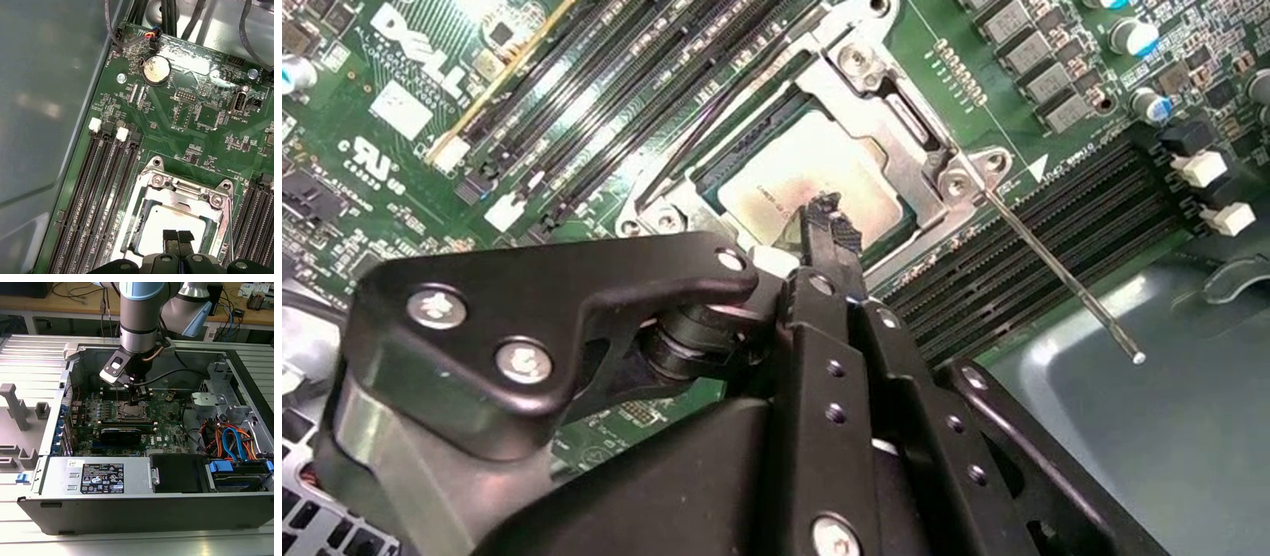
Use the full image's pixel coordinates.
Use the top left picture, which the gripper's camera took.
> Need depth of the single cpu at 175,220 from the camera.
Around 177 mm.
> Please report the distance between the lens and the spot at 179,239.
Around 128 mm.
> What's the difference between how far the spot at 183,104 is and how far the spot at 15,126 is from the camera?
Around 69 mm.
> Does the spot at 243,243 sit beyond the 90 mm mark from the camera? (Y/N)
Y.
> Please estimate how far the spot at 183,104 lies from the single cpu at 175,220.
Around 86 mm.
